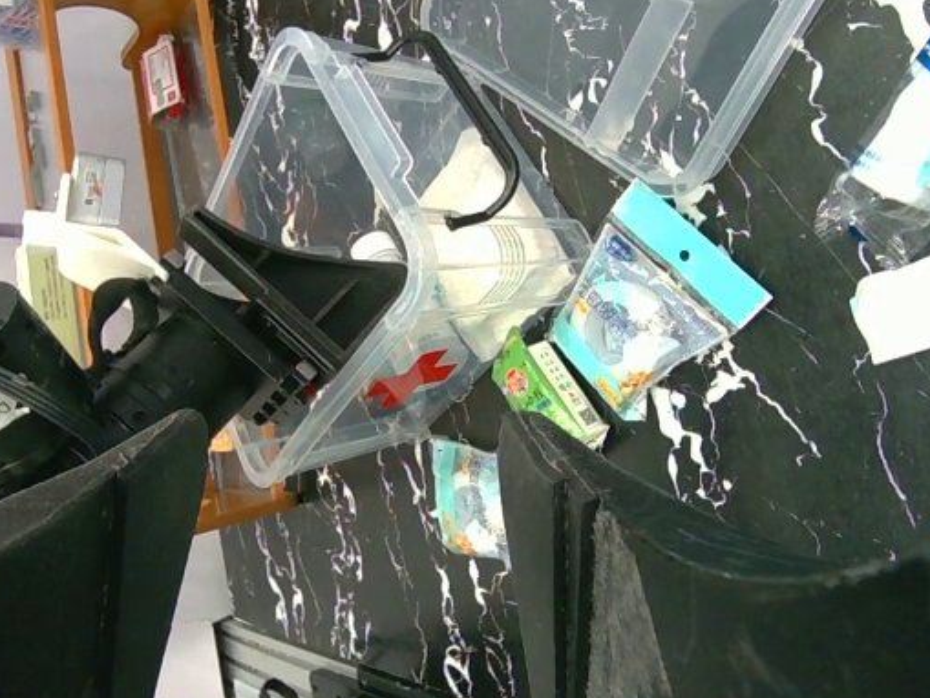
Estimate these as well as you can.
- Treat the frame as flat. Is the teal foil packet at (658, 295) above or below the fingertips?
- Above.
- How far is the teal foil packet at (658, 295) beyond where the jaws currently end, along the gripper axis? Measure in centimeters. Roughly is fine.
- 14 cm.
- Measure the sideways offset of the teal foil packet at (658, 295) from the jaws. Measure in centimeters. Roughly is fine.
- Right: 13 cm.
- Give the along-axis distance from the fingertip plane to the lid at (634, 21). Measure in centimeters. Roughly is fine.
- 25 cm.
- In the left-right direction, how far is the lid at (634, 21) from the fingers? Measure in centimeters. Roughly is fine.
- Right: 13 cm.
